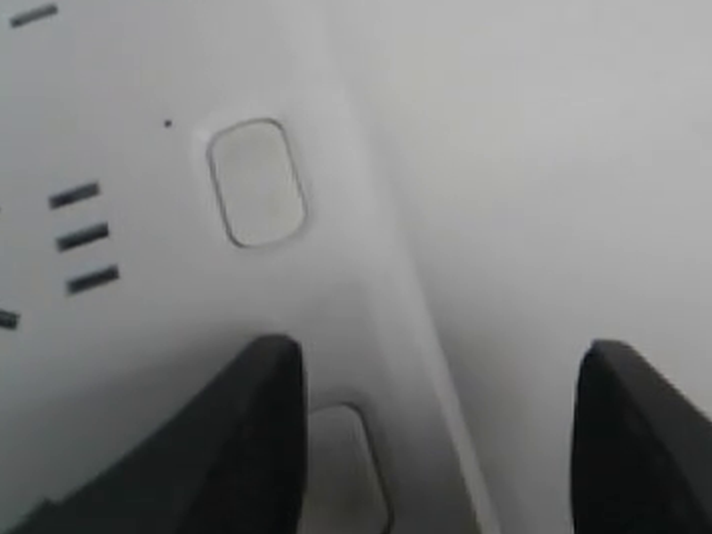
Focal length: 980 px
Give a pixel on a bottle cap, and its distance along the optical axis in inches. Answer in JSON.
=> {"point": null, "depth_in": null}
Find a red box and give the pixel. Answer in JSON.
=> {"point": null}
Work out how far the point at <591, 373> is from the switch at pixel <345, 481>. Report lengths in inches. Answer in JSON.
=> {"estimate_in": 1.3}
